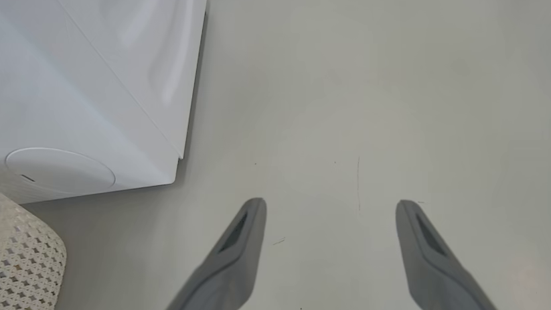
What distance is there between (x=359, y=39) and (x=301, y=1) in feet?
0.51

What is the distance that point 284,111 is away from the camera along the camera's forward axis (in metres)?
0.47

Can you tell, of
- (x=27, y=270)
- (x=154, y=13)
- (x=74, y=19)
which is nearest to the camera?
(x=74, y=19)

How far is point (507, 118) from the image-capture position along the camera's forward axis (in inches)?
14.96

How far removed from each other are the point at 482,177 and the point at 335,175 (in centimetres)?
16.8

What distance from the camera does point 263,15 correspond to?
0.60 m

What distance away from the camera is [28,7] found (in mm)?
244

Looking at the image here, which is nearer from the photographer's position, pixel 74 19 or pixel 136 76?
pixel 74 19

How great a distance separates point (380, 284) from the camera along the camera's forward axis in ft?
1.04

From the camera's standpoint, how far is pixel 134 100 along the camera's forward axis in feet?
1.18

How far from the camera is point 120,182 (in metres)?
0.41

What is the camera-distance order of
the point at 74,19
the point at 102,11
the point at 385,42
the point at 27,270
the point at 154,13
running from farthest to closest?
the point at 385,42 > the point at 154,13 > the point at 27,270 > the point at 102,11 > the point at 74,19

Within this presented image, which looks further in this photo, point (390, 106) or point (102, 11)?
point (390, 106)

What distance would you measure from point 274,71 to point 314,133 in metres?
0.14

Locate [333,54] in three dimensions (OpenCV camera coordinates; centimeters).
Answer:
(9.0, -15.7, 51.0)

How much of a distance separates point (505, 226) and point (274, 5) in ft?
1.70

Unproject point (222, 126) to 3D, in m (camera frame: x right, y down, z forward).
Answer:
(-0.073, -0.040, 0.478)

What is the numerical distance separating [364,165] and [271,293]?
0.18 m

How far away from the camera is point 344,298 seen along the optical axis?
32.0cm

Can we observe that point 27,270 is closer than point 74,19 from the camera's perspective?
No

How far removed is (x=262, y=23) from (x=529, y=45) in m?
0.43

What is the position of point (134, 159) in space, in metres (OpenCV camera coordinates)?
(-0.146, 0.005, 0.370)

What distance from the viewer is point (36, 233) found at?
0.38 m
